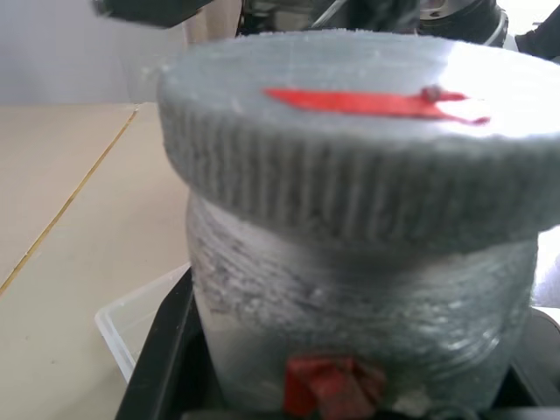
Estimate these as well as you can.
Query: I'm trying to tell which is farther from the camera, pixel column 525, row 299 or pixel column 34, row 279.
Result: pixel column 34, row 279
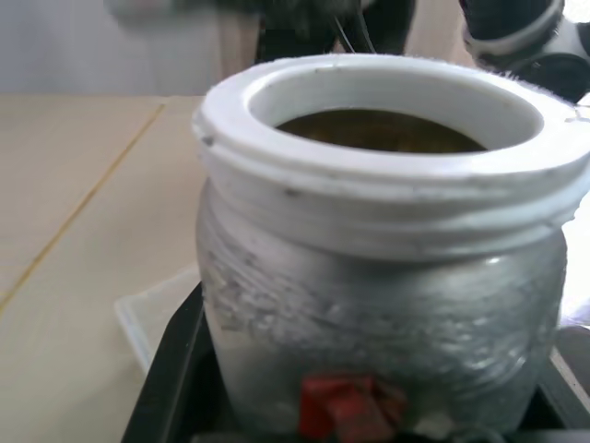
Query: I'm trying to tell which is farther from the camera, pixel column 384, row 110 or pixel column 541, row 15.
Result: pixel column 541, row 15
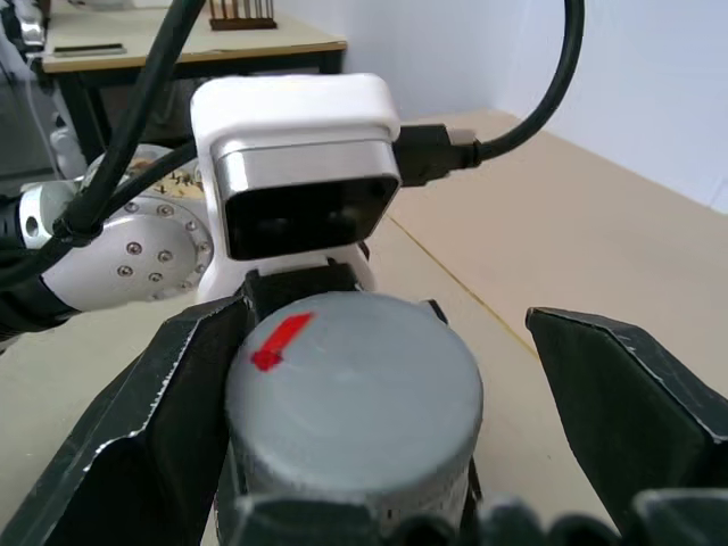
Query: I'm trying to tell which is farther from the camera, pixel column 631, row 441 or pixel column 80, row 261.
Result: pixel column 80, row 261
